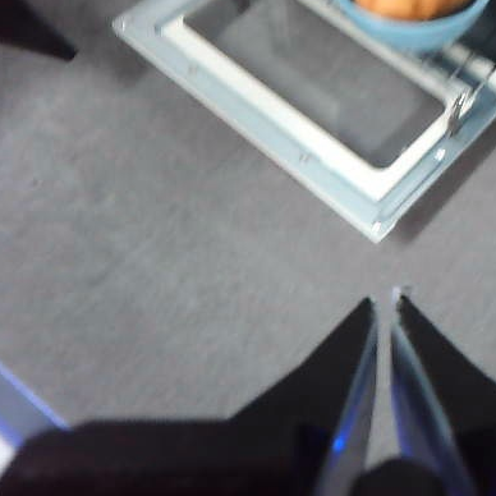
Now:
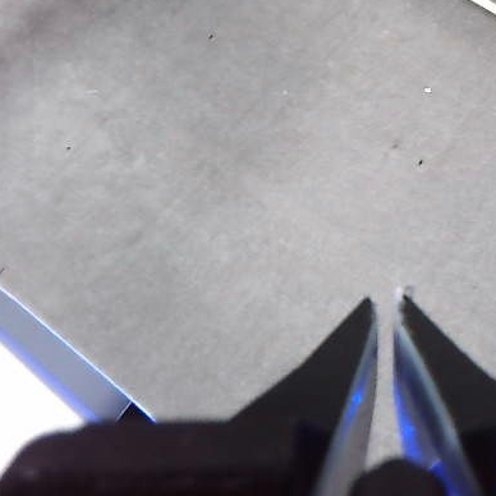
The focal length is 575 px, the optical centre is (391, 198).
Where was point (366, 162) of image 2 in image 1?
[340, 217]
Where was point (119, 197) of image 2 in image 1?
[85, 236]
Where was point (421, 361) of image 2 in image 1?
on the gripper
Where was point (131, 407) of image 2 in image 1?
hidden
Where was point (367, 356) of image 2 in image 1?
on the gripper
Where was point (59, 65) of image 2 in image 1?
[32, 98]
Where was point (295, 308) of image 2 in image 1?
[262, 360]
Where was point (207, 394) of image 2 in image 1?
hidden
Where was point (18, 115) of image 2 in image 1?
out of view
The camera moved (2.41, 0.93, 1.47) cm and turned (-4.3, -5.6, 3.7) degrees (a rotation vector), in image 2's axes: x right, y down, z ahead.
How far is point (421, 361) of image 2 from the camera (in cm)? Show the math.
Match in image 1: it moves with the camera, so can't triangulate
Depth ≈ 9.7 cm
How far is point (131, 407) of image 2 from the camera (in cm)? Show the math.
Match in image 1: hidden, so can't triangulate
Depth ≈ 40.6 cm
